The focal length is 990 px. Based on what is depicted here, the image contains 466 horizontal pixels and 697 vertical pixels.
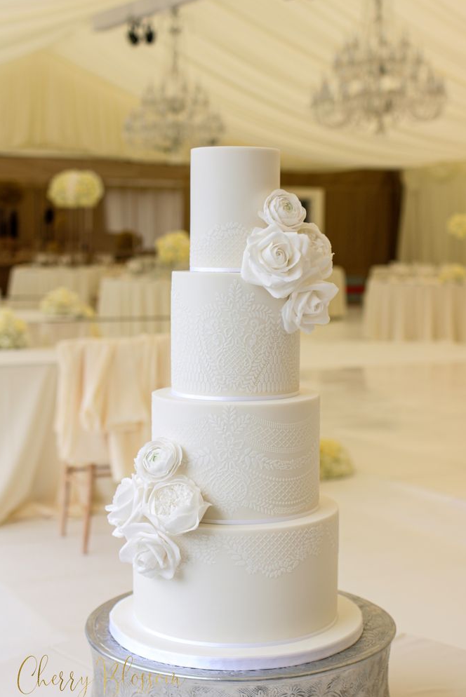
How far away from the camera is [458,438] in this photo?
21.2 ft

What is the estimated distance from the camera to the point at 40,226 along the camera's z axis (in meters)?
17.6

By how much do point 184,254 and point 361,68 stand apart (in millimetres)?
2378

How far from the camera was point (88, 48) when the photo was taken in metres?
13.7

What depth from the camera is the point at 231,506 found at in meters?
2.28

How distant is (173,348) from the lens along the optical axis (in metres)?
2.41

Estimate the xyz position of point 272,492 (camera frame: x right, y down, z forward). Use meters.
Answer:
(0.09, 0.34, 2.30)

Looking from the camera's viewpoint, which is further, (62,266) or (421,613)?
(62,266)

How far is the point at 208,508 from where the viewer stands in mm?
2276

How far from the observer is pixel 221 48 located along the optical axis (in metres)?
11.0

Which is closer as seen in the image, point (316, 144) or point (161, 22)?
point (161, 22)

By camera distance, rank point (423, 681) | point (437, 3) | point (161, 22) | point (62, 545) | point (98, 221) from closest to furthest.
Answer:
point (423, 681) → point (62, 545) → point (437, 3) → point (161, 22) → point (98, 221)

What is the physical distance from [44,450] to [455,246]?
47.5 feet

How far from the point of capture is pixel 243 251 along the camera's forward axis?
235 centimetres

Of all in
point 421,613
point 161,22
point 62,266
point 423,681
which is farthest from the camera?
point 62,266

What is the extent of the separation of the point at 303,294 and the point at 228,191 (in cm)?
30

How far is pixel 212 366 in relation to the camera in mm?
2330

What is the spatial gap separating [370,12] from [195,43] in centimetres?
294

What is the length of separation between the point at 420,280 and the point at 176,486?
10.4 m

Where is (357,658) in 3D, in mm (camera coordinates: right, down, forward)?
(286, 714, 2272)

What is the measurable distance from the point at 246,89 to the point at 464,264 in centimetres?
722

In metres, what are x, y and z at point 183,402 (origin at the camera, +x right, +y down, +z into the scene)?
(-0.12, 0.13, 2.32)

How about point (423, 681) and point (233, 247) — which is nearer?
point (233, 247)
